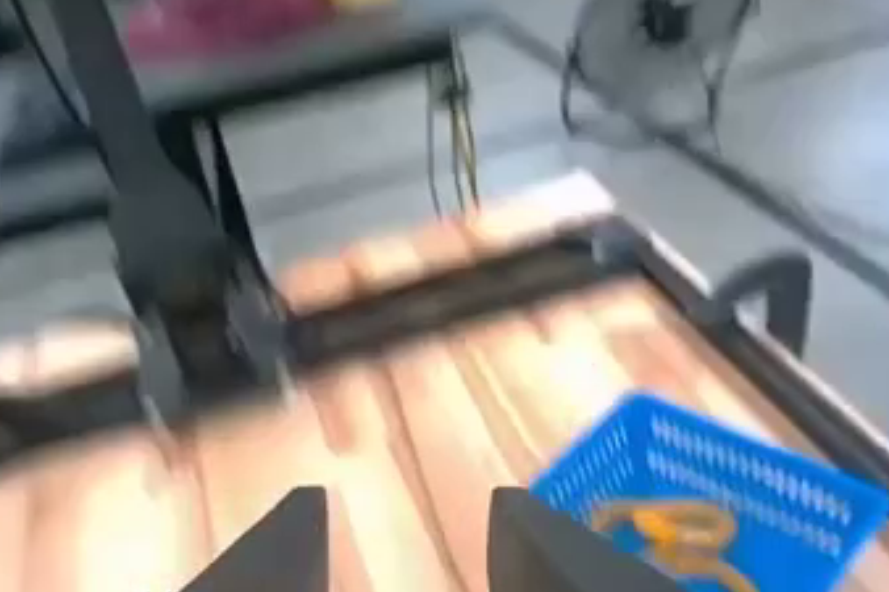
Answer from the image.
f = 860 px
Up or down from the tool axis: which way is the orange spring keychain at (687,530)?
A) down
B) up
A)
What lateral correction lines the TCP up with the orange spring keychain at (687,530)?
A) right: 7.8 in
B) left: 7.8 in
A)
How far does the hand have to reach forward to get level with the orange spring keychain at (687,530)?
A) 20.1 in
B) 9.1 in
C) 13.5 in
C)
